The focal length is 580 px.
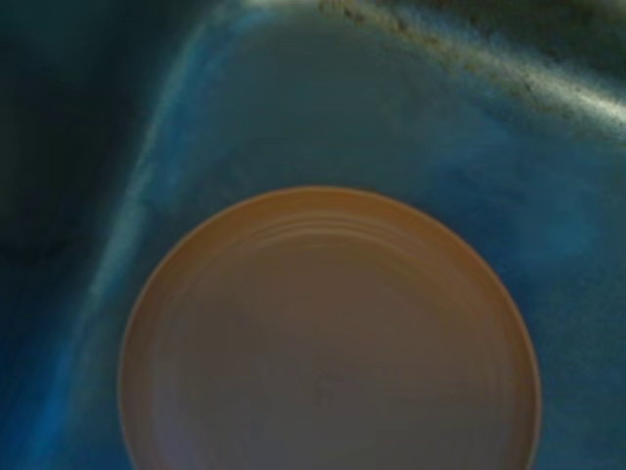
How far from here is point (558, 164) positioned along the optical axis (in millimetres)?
276

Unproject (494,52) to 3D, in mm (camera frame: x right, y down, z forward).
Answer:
(81, -87, 277)

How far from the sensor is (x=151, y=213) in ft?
1.008

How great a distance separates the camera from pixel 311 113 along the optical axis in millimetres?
294

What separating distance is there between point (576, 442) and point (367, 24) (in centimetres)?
22.1

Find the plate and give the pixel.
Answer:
[330, 338]

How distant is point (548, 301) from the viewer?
0.906 feet

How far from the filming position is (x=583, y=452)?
271 millimetres

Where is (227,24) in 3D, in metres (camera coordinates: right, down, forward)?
(-0.047, -0.108, 0.299)

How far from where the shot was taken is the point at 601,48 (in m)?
0.261

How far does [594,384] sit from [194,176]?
8.56 inches

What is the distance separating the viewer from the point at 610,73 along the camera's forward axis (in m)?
0.265

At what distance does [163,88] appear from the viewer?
0.297m

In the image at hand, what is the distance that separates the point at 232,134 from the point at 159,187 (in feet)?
0.155
